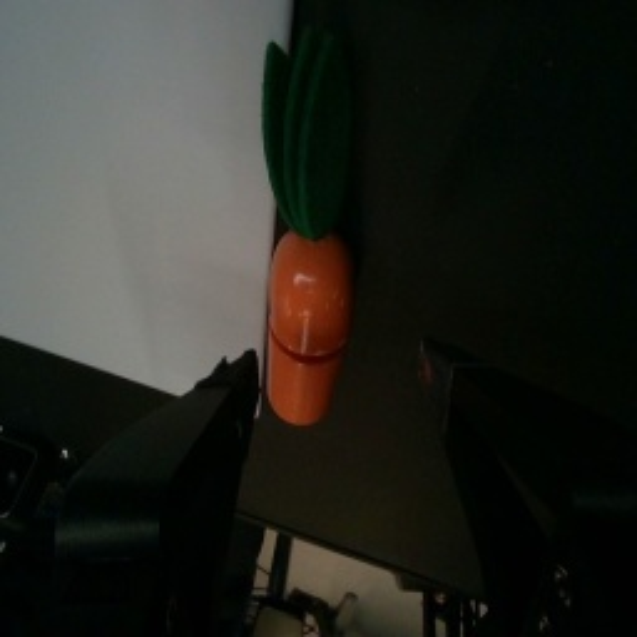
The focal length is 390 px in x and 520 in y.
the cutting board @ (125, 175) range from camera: 19 centimetres
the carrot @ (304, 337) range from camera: 17 centimetres
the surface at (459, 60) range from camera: 14 centimetres
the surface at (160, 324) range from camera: 23 centimetres
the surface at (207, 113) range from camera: 16 centimetres
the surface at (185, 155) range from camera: 18 centimetres
